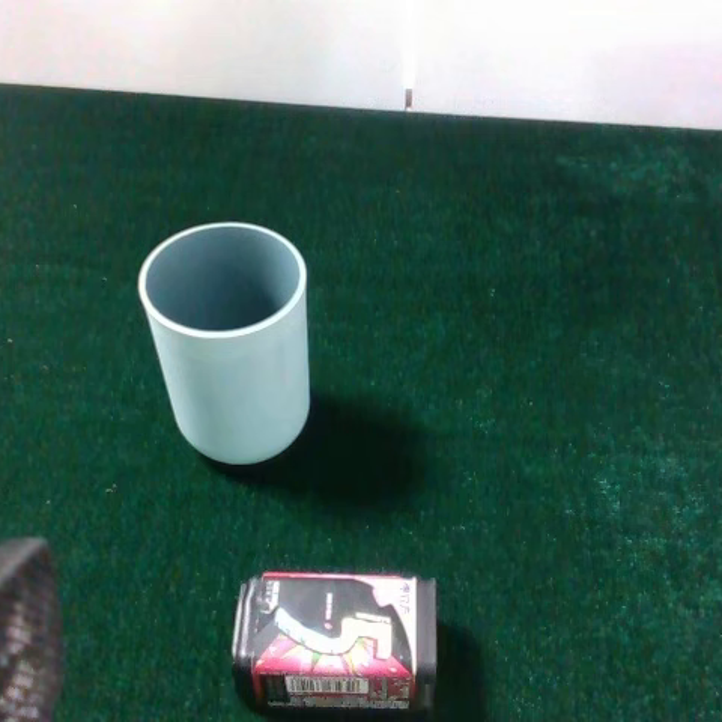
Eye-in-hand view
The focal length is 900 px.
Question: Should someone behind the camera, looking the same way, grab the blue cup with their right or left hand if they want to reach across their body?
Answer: right

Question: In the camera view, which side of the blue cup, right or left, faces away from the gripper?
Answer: left

